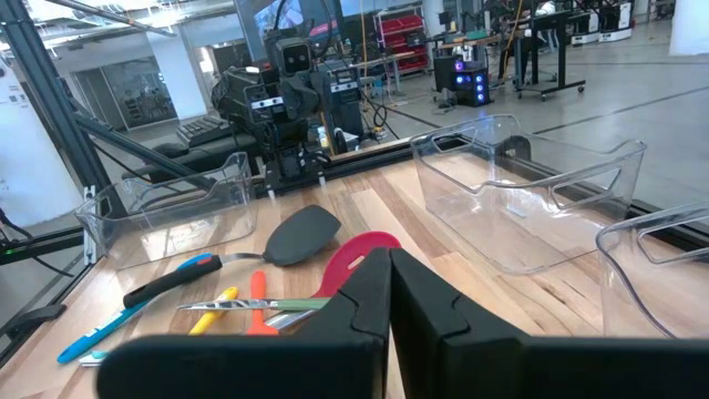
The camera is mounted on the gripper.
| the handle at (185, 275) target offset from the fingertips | 22.6 centimeters to the left, 19.2 centimeters down and 29.4 centimeters forward. |
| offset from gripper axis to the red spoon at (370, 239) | 0.6 centimeters to the right and 12.7 centimeters down. |
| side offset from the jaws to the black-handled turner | 8.1 centimeters to the left. |
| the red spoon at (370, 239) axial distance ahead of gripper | 26.6 centimeters. |
